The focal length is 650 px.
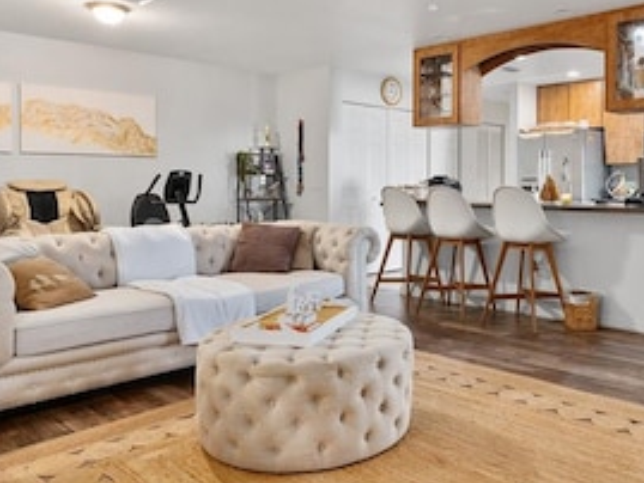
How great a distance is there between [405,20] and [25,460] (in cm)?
408

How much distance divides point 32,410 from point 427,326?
2.63 metres

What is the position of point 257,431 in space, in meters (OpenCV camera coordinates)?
(-0.21, 0.67, 2.40)

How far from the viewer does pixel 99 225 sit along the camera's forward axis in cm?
656

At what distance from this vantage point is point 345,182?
25.0 ft

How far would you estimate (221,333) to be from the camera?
2.83 metres

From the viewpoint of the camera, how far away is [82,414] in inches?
130

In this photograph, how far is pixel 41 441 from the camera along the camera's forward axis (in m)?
2.98

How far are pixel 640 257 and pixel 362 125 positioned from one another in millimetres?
4041

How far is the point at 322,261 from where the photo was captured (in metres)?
4.65

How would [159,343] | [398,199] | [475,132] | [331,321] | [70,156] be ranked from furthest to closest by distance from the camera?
[475,132], [70,156], [398,199], [159,343], [331,321]

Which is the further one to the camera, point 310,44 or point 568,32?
point 310,44

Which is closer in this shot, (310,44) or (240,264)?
(240,264)

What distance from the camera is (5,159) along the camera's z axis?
6.48 meters

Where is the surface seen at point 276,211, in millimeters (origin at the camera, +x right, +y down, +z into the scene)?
(-472, -376, 7908)

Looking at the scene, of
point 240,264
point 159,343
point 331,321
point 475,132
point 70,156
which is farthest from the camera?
point 475,132

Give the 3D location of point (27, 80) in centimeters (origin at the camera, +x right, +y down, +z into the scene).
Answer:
(-268, -154, 651)

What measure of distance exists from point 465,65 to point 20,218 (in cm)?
403

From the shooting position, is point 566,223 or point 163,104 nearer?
point 566,223

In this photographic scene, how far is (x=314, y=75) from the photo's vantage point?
758cm

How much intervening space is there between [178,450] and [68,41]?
5184mm

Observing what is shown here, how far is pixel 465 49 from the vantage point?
5.65 meters

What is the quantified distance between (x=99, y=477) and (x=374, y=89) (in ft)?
20.2
